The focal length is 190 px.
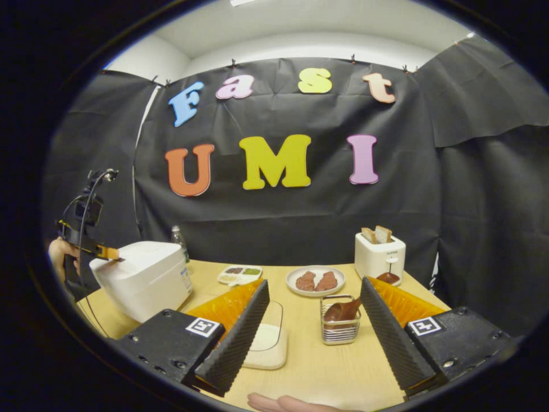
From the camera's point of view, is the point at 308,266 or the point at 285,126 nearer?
the point at 308,266

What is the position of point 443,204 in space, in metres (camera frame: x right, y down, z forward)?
(0.900, -0.016, 0.683)

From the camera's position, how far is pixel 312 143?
0.867m

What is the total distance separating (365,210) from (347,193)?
13.5 centimetres

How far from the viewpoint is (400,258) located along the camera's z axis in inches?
16.56

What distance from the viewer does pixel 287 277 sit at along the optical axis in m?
0.595

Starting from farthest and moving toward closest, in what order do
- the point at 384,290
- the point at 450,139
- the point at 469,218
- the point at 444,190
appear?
the point at 444,190, the point at 450,139, the point at 469,218, the point at 384,290

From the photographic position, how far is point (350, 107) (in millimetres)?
814

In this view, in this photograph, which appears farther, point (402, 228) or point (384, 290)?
point (402, 228)

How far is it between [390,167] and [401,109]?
45.3cm

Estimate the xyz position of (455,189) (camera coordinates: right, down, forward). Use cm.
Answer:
(89.1, -10.5, 58.3)

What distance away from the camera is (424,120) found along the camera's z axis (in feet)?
2.345

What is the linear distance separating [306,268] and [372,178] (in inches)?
23.62

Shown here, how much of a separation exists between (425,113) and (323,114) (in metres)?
0.672

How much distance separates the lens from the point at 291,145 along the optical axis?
883 millimetres

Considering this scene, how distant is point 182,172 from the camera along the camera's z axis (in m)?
0.909

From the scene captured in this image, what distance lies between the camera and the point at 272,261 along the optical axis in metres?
0.942

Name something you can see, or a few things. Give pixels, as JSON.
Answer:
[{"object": "wire chopstick holder", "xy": [339, 329]}]
